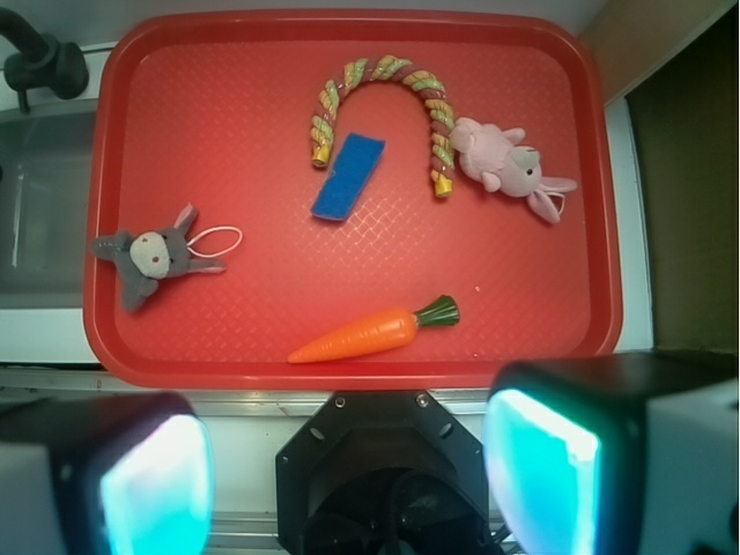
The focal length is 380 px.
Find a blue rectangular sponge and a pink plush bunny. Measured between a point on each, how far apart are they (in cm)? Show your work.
Blue rectangular sponge: at (348, 176), depth: about 27.8 cm
Pink plush bunny: at (508, 165), depth: about 27.2 cm
Gap across the image: about 11.6 cm
Depth gap = 27.8 - 27.2 = 0.6 cm
Distance = sqrt(gap across the image^2 + depth gap^2) = sqrt(11.6^2 + 0.6^2) = 11.6 cm
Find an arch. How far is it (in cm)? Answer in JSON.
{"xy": [390, 68], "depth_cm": 29.8}
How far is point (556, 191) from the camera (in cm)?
28.3
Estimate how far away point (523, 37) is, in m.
0.31
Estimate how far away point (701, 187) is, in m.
0.26
